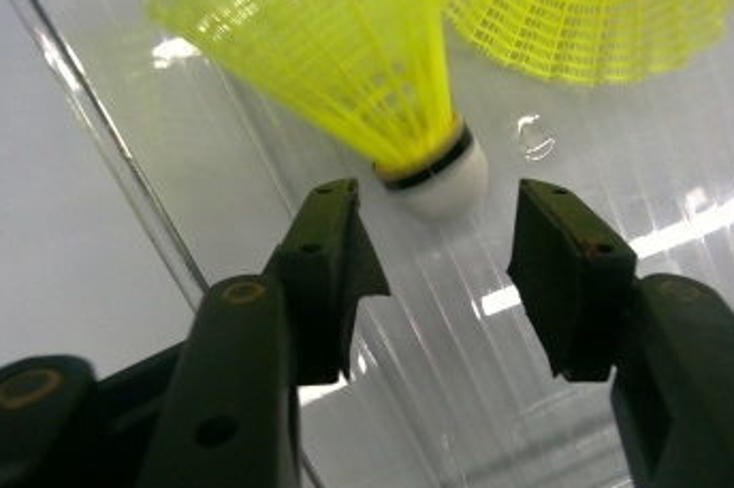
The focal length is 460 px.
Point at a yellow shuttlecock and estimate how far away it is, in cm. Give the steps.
Pixel: (587, 39)
Opposite edges: (466, 38), (717, 38)
Size in the image = 717 − 466 = 251 px
Actual size ≈ 7.5 cm
Depth = focal length × actual size ÷ size in the image = 460 × 7.5 ÷ 251 = 13.7 cm
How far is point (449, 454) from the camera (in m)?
0.160
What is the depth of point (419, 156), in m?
0.110
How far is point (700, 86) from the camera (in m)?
0.141
